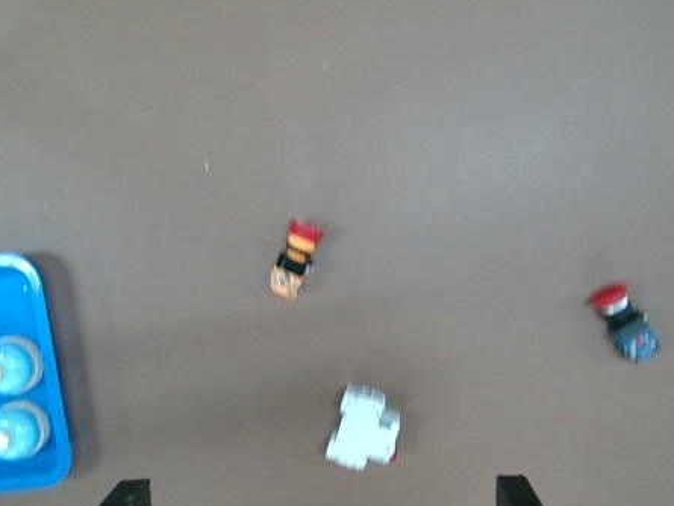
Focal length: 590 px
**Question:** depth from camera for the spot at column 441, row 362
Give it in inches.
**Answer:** 25.0 in

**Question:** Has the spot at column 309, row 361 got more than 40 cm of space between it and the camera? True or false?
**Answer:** true

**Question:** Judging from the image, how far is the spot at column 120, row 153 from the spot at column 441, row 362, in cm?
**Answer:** 42.1 cm

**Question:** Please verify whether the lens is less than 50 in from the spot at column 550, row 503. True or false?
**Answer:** true

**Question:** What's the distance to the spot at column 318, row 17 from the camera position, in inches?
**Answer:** 24.7 in

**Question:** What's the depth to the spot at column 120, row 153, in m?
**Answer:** 0.657 m

